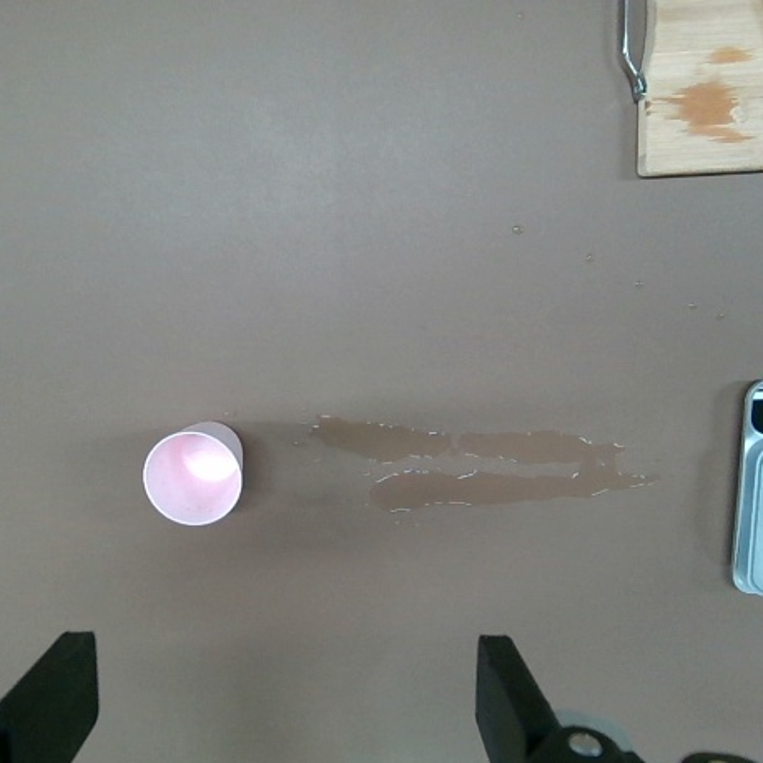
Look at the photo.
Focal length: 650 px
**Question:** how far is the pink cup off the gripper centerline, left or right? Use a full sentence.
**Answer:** The sideways correction needed to align the end effector with the pink cup is 11.1 centimeters to the left.

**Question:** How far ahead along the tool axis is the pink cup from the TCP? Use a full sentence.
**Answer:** Counting only the direction the gripper points, the pink cup is ahead of the jaw tips by 40.6 centimeters.

